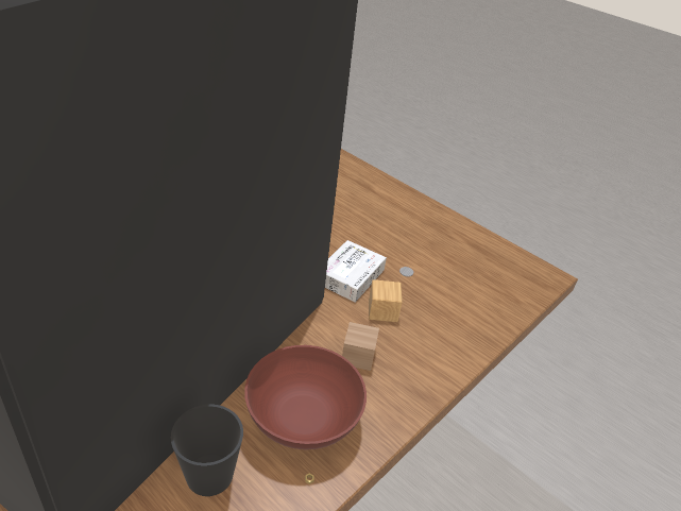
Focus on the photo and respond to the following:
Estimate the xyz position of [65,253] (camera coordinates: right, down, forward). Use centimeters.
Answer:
(-19.9, -0.1, 44.4)

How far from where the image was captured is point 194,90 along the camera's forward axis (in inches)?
19.38

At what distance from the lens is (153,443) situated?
2.188ft

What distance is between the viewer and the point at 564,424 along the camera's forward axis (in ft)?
5.45

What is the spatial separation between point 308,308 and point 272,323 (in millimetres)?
98

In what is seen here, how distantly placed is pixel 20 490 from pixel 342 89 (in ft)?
1.71

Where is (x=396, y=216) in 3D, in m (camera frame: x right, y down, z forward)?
(0.102, -0.071, 1.126)

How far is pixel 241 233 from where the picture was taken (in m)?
0.65

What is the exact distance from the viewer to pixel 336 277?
93.7 cm

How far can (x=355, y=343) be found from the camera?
819 millimetres

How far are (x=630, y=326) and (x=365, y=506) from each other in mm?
1080

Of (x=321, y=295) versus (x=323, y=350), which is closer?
(x=323, y=350)

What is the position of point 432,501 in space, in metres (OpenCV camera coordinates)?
(0.213, 0.571, 1.448)

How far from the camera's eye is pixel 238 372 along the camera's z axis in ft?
2.55

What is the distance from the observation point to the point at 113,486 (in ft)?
2.07

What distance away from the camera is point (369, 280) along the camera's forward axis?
0.96 meters

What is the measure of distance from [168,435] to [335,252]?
1.325 feet

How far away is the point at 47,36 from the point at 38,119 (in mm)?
50

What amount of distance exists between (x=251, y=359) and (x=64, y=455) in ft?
0.95
